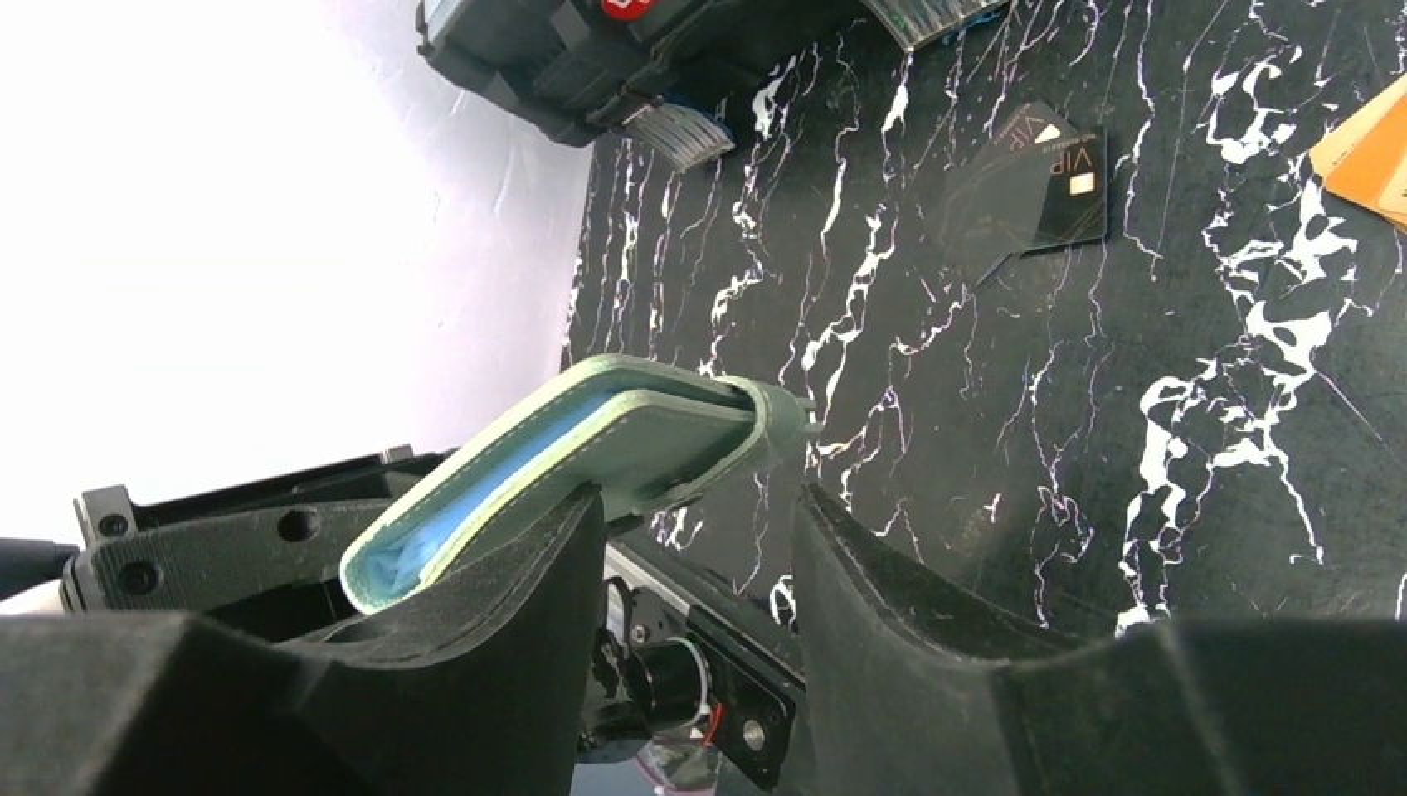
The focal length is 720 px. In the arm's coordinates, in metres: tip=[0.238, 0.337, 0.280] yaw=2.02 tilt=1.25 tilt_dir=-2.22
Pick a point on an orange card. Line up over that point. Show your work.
Orange card: at (1361, 178)
Where the gripper would land: (712, 497)
Offset right in the picture ≈ 0.070 m
Offset up in the picture ≈ 0.115 m
Picture right, in the arm's axes = (cos(yaw), sin(yaw)) = (cos(2.02), sin(2.02)) = (-0.434, 0.901)
Picture up, in the arm's axes = (-sin(yaw), cos(yaw)) = (-0.901, -0.434)
Move = offset right × picture right + offset up × picture up = 0.070 × (-0.434, 0.901) + 0.115 × (-0.901, -0.434) = (-0.134, 0.013) m
Target = tip + move = (0.238, 0.337) + (-0.134, 0.013) = (0.104, 0.350) m
Distance to move = √((-0.134)² + 0.013²) = 0.135 m
Lined up to begin with (within 0.02 m)? 0.135 ≥ 0.02, so no
